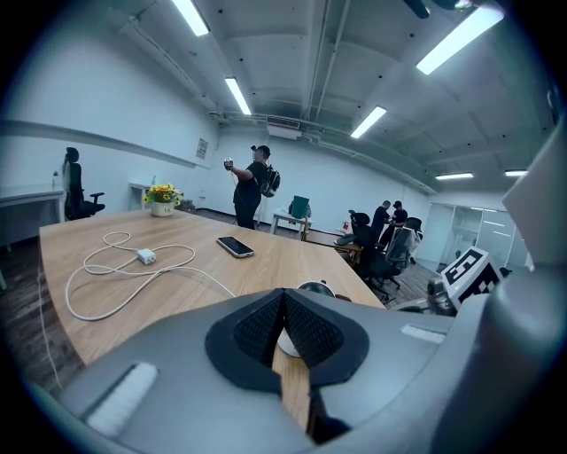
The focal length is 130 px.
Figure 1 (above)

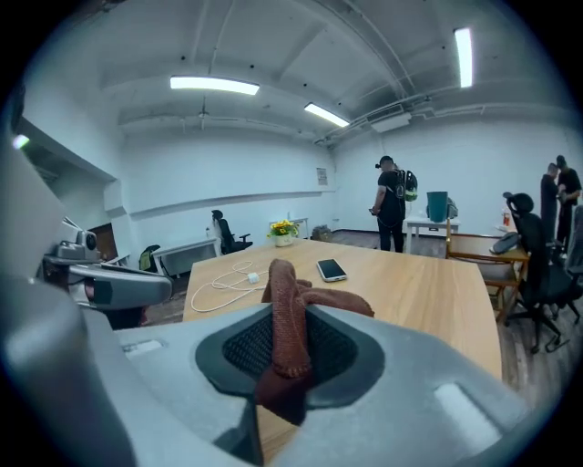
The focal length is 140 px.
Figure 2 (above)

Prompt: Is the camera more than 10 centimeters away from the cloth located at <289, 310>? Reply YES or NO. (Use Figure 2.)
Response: NO

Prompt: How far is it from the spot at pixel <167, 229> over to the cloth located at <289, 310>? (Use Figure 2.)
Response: The vector from the spot at pixel <167, 229> to the cloth located at <289, 310> has a length of 313 centimeters.

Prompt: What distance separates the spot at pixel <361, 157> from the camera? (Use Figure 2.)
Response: The spot at pixel <361, 157> is at a depth of 356 centimeters.

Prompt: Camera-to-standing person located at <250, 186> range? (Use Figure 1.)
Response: The picture puts the standing person located at <250, 186> at a depth of 174 centimeters.

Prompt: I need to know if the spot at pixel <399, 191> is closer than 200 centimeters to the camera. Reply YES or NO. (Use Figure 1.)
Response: NO

